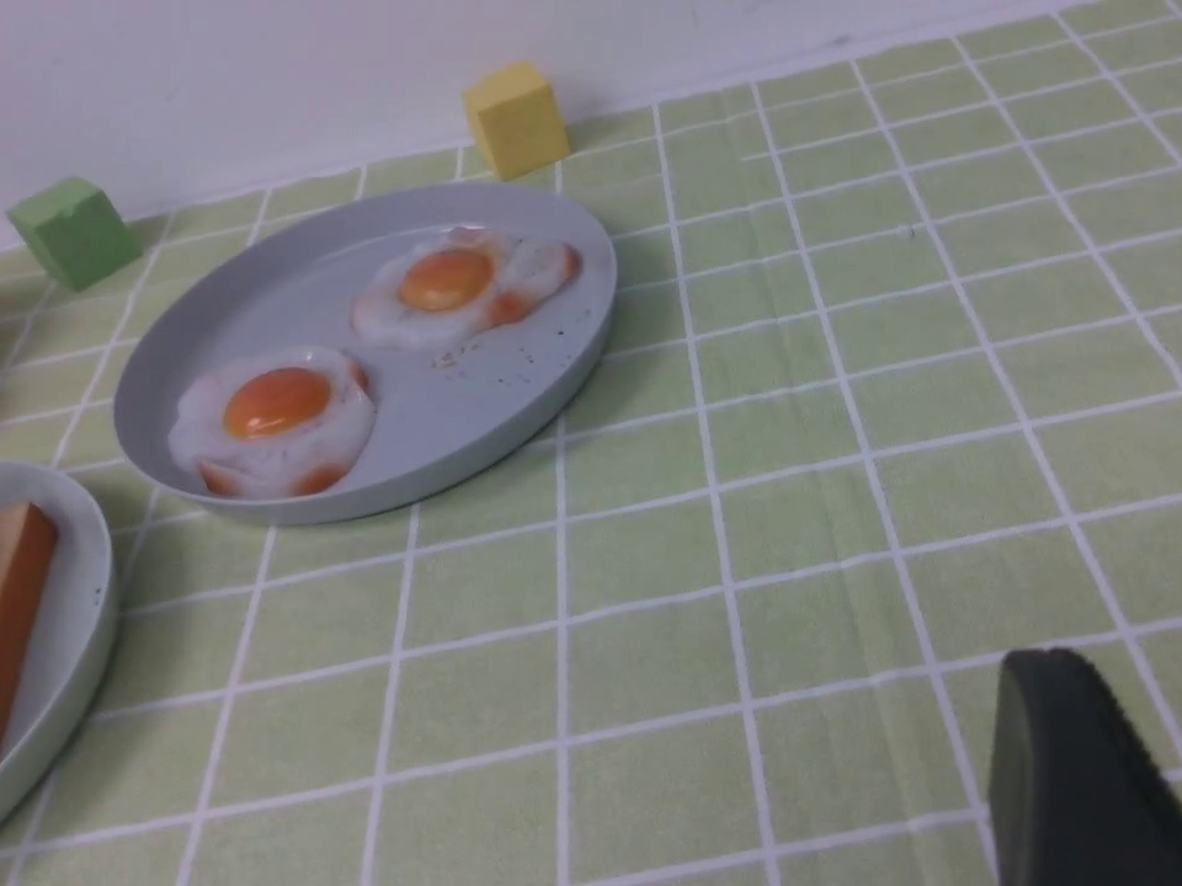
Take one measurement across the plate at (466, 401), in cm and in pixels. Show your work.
True span ≈ 18.3 cm
Edge pixels: (131, 461), (613, 250)
Apparent span = √((613 − 131)² + (461 − 250)²) = 526 px
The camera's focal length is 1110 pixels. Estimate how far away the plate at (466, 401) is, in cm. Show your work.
Depth = focal length × true span ÷ apparent span = 1110 × 18.3 ÷ 526 = 38.6 cm
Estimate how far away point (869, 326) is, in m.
0.38
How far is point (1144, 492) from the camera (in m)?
0.31
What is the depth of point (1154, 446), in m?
0.32
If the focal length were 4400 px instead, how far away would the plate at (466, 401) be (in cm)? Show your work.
Depth = focal length × true span ÷ apparent span = 4400 × 18.3 ÷ 526 = 153.1 cm
